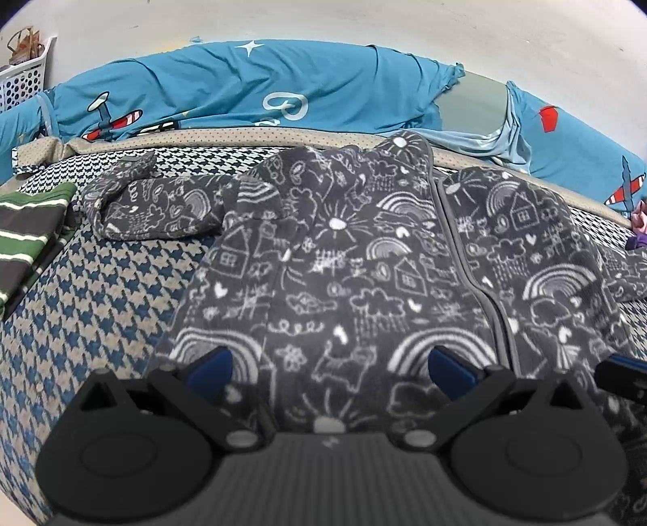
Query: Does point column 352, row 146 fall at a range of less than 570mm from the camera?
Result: Yes.
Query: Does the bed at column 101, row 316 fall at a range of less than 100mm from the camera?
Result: No.
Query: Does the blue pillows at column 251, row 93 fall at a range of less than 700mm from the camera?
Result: Yes.
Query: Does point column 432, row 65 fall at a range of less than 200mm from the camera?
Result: No.
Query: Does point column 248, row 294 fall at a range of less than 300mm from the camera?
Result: Yes.
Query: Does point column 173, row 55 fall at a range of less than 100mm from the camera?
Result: No.
